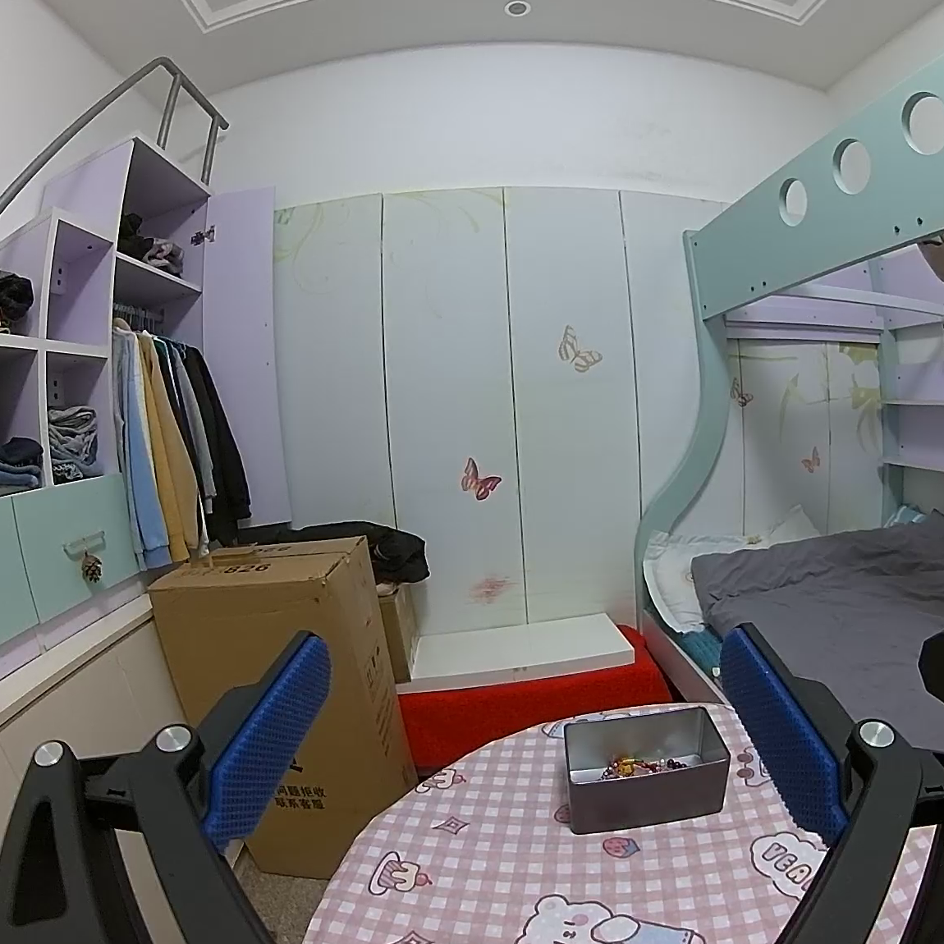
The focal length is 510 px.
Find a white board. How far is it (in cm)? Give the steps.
Location: (575, 389)
Edges: (515, 409), (635, 402)
Span in pixels = √((635 - 515)² + (409 - 402)²) = 120 px
Physical span ≈ 38.0 cm
Depth = focal length · physical span / span in pixels = 510 · 38.0 / 120 = 161.5 cm
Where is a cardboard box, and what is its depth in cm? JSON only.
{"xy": [397, 607], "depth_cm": 126.8}
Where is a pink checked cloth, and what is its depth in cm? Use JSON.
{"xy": [483, 918], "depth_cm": 27.9}
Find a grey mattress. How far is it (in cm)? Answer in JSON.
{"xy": [849, 607], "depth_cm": 110.3}
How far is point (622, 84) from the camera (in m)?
1.436
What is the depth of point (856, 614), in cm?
105.7
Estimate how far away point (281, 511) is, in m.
1.436
